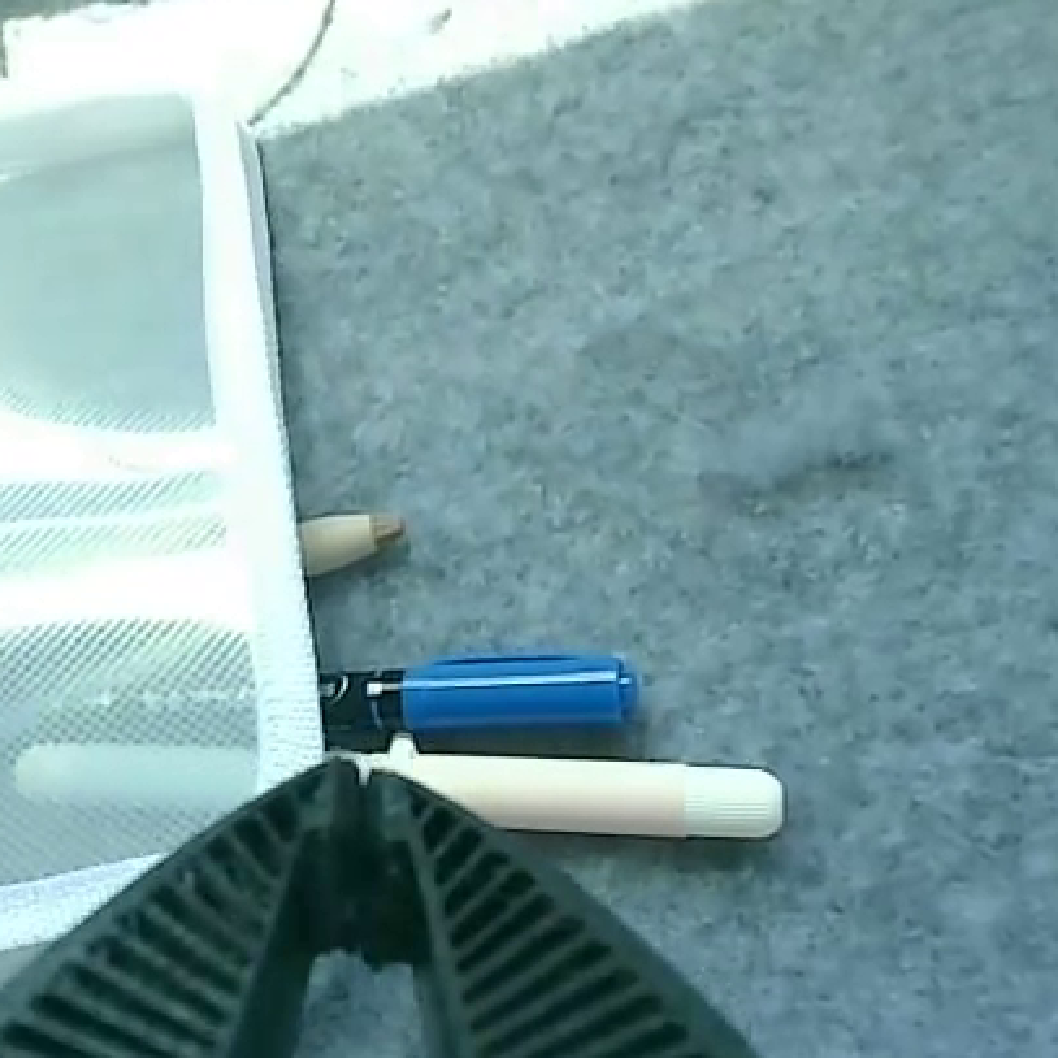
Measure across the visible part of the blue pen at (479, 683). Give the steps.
True span ≈ 1.3 cm
Opposite edges: (479, 656), (480, 729)
Apparent span = √((480 - 479)² + (729 - 656)²) = 73 px
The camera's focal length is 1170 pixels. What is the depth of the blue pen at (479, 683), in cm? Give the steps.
Depth = focal length × true span / apparent span = 1170 × 1.3 / 73 = 20.8 cm
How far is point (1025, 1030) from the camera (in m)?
0.171
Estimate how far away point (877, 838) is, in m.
0.187
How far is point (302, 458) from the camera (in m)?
0.245
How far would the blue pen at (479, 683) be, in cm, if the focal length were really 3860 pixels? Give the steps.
Depth = focal length × true span / apparent span = 3860 × 1.3 / 73 = 68.7 cm
